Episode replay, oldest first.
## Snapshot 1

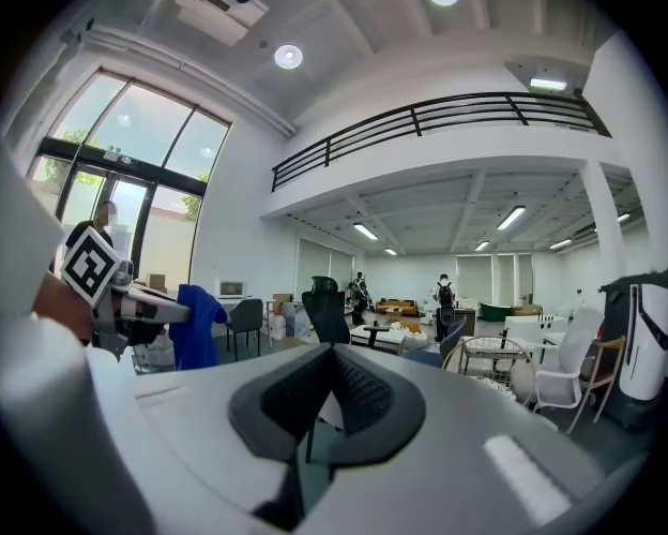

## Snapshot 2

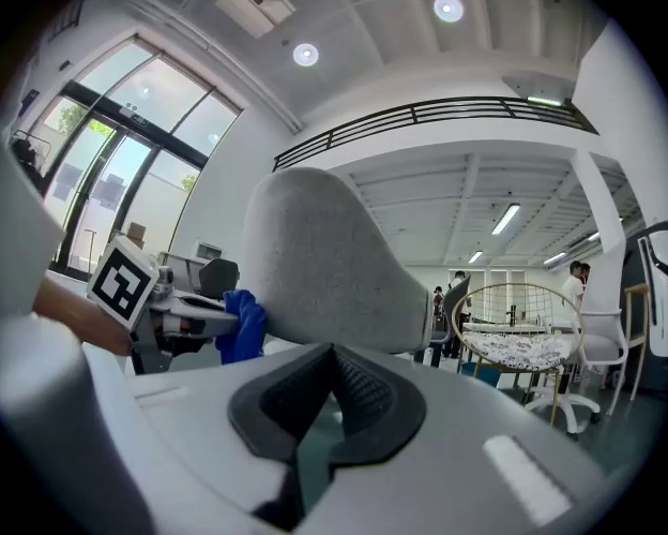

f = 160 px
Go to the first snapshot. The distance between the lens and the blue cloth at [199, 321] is 0.19 meters.
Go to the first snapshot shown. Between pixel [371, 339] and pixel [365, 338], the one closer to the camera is pixel [371, 339].
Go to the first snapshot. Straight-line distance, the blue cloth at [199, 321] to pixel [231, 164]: 3.69 meters.
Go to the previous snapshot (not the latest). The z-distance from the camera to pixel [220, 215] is 2.57 meters.
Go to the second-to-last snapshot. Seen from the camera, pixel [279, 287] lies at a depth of 3.70 meters.
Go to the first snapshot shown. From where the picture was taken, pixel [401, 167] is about 1.61 meters away.
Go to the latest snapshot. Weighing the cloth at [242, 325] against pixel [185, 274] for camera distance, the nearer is the cloth at [242, 325].
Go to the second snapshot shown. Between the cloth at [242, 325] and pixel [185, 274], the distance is 2.21 meters.
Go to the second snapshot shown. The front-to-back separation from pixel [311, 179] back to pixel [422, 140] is 1.23 meters.
